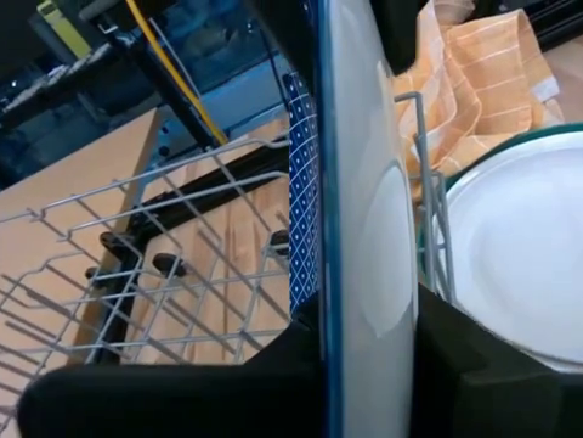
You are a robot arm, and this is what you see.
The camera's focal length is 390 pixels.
* **the spot at (275, 349) depth:** 65 millimetres.
* **distance camera to the spot at (525, 211):** 329 millimetres.
* **3D dist the spot at (329, 331) to the spot at (582, 276):** 295 millimetres.
* **distance camera to the spot at (106, 61):** 1639 millimetres.
* **the spot at (17, 310) z distance from camera:** 648 millimetres.
